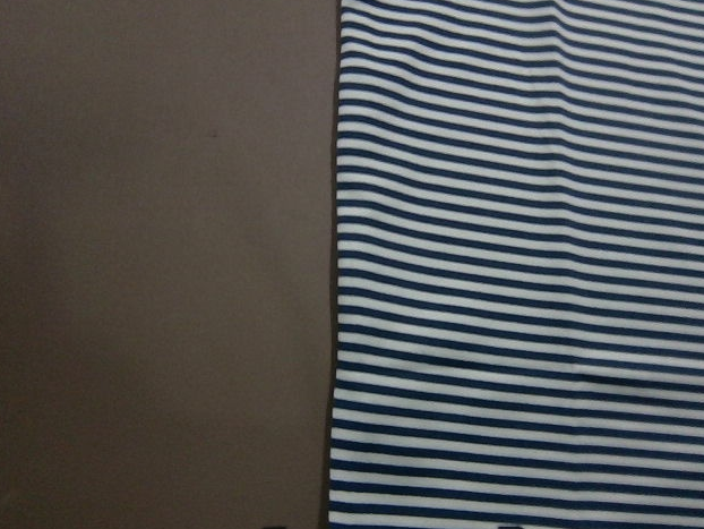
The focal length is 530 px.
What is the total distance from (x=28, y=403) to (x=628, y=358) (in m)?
0.208

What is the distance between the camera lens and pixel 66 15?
0.190m

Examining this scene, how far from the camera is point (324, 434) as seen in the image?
0.587 feet

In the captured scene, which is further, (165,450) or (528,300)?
(528,300)

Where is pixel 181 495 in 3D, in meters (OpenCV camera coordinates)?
(-0.055, 0.075, 0.170)

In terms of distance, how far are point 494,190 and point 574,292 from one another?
0.048 m

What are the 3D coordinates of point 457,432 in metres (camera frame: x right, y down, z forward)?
(0.037, 0.058, 0.182)

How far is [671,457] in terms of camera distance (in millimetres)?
190

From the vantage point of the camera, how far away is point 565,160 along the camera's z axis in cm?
20.4

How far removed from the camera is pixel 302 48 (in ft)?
0.656

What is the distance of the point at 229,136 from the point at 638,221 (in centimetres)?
16.1

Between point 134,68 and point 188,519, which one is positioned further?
point 134,68

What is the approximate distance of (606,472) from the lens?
0.611ft

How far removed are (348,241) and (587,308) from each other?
93 mm

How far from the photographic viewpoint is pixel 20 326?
0.172 metres

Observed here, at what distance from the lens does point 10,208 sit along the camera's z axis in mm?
178

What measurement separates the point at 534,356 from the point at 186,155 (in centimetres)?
14.4

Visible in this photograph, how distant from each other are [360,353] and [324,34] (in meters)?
0.122

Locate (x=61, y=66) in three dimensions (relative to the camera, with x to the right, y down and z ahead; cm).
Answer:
(-10.3, -7.0, 18.7)

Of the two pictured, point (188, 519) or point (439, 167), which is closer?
point (188, 519)

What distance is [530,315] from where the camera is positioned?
0.632ft
